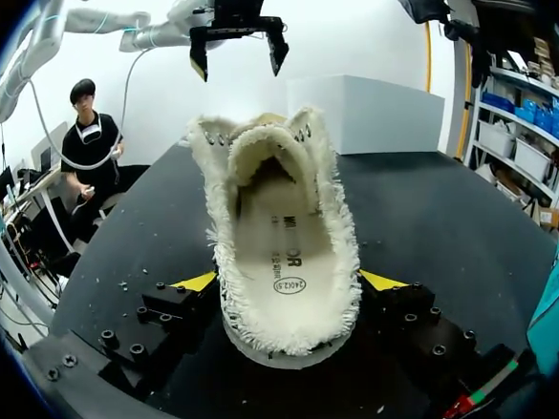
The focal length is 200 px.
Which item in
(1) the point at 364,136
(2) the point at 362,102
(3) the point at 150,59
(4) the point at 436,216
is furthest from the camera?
(3) the point at 150,59

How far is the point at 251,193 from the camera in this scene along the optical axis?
0.151m

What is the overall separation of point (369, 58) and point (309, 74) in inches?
21.99

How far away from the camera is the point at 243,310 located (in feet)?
0.243

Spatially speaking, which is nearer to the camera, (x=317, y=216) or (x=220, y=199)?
(x=220, y=199)

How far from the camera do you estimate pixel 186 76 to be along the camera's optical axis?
3.704ft

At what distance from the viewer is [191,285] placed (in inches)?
3.48

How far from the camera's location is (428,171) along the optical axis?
10.75 inches

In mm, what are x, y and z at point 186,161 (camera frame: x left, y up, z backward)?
(179, 90, -353)

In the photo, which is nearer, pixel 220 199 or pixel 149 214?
pixel 220 199

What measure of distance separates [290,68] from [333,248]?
1545 millimetres

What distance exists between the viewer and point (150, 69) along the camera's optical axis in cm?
101.1

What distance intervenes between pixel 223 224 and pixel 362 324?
0.314 feet

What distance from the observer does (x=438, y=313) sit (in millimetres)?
55

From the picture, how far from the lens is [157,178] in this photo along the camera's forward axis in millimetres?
298

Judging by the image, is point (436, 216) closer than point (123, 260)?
No

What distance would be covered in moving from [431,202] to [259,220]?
20.5 centimetres

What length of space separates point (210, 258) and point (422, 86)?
2.180 metres

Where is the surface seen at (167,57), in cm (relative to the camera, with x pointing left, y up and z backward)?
(85.0, 110.5, -99.9)

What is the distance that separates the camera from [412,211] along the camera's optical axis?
0.183 m

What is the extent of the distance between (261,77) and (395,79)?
1156 millimetres

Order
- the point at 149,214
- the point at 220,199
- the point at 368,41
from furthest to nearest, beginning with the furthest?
the point at 368,41 → the point at 149,214 → the point at 220,199

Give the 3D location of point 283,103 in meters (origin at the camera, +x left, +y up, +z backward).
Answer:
(-0.021, 0.797, -1.374)
